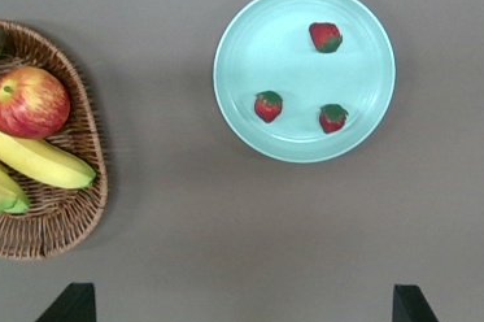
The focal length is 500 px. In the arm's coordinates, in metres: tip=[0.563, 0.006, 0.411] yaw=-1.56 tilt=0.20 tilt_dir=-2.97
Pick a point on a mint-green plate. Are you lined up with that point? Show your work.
Mint-green plate: pixel (266, 53)
Spot straight below the gripper: (255, 56)
Error right in the image ~ 0.012 m
Error up in the image ~ 0.002 m
Image right, in the arm's axes = (cos(yaw), sin(yaw)) = (cos(-1.56), sin(-1.56)) = (0.011, -1.000)
Image up, in the arm's axes = (-sin(yaw), cos(yaw)) = (1.000, 0.011)
Move = error right * image right + error up * image up = 0.012 * (0.011, -1.000) + 0.002 * (1.000, 0.011) = (0.002, -0.012) m
Goal = tip + move = (0.563, 0.006) + (0.002, -0.012) = (0.565, -0.006) m
Length of the move = sqrt(0.002**2 + (-0.012)**2) = 0.012 m
Lined up (within 0.02 m)? 0.012 < 0.02, so yes
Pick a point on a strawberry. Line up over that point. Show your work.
Strawberry: pixel (327, 38)
Spot straight below the gripper: (255, 56)
Error right in the image ~ 0.076 m
Error up in the image ~ 0.023 m
Image right, in the arm's axes = (cos(yaw), sin(yaw)) = (cos(-1.56), sin(-1.56)) = (0.011, -1.000)
Image up, in the arm's axes = (-sin(yaw), cos(yaw)) = (1.000, 0.011)
Move = error right * image right + error up * image up = 0.076 * (0.011, -1.000) + 0.023 * (1.000, 0.011) = (0.024, -0.076) m
Goal = tip + move = (0.563, 0.006) + (0.024, -0.076) = (0.587, -0.070) m
Length of the move = sqrt(0.024**2 + (-0.076)**2) = 0.080 m
Lined up already (within 0.02 m)? 0.080 >= 0.02, so no
